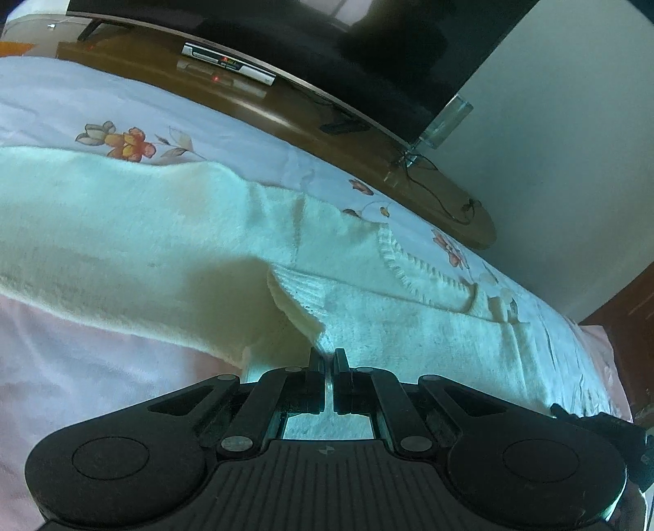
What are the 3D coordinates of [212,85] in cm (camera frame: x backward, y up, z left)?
(-56.2, 45.9, 27.0)

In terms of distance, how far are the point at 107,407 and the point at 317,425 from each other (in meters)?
0.10

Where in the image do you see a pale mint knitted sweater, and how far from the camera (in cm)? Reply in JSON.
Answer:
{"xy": [135, 241], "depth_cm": 14.4}

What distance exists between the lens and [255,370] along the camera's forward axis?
14.2 centimetres

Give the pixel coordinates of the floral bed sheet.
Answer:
(61, 110)

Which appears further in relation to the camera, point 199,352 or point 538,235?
point 538,235

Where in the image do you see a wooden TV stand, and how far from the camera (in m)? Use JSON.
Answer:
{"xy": [285, 119], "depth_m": 0.605}

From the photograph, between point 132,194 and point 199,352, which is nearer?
point 199,352

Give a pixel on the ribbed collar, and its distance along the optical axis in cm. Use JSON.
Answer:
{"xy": [429, 281], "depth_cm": 30.0}

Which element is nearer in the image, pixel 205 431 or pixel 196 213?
pixel 205 431

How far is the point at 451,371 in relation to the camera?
231mm

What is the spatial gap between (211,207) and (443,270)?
0.851 ft

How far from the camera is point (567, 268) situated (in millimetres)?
1274

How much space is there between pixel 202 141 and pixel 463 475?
283mm

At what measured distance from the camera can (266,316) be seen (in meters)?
0.17

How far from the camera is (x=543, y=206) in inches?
41.39

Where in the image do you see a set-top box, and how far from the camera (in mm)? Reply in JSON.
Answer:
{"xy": [230, 65], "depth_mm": 585}

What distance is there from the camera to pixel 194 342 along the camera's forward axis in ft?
0.44

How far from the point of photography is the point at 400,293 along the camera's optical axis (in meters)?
0.25

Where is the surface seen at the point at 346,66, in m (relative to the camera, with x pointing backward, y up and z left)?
(-0.587, 0.513, -0.043)

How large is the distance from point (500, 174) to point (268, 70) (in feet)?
2.94

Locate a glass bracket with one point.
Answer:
(445, 122)

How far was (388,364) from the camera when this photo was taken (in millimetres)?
197
